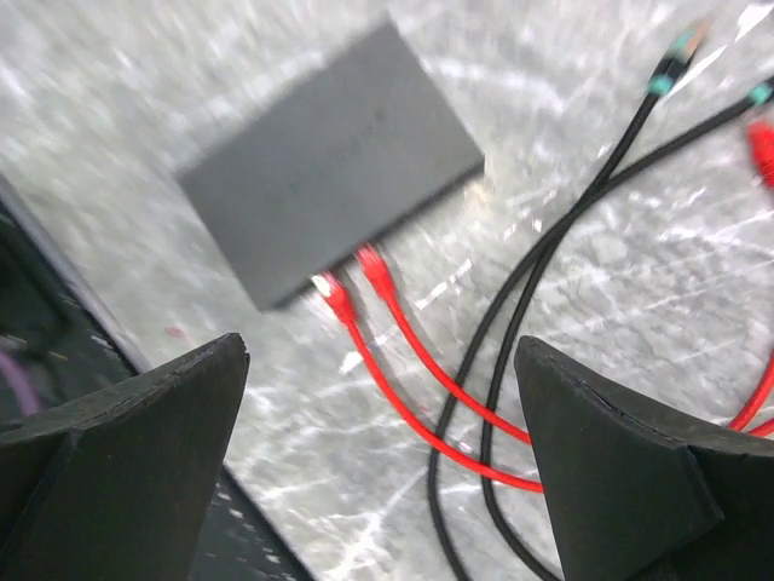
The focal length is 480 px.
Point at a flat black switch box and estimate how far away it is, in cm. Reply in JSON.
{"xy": [329, 179], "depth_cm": 27.5}
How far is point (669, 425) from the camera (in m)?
0.079
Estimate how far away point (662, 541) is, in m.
0.068
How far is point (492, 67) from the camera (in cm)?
28.3
